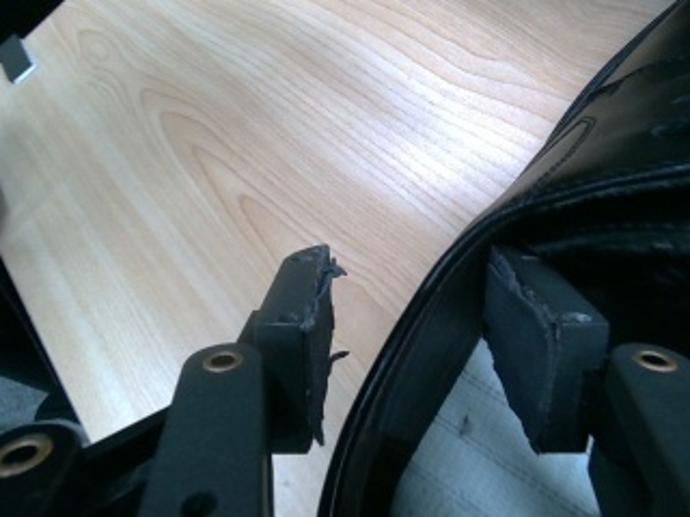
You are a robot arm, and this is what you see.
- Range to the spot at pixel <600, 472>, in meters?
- Looks like 0.068 m.
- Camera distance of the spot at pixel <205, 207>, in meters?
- Around 0.244 m.
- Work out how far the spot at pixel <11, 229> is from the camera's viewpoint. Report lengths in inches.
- Close to 11.5 in.
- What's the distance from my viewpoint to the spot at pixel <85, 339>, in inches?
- I'd estimate 9.5 in.
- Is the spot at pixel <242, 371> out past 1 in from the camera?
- Yes
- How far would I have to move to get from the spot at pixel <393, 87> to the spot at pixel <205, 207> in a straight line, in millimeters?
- Roughly 113 mm in a straight line.
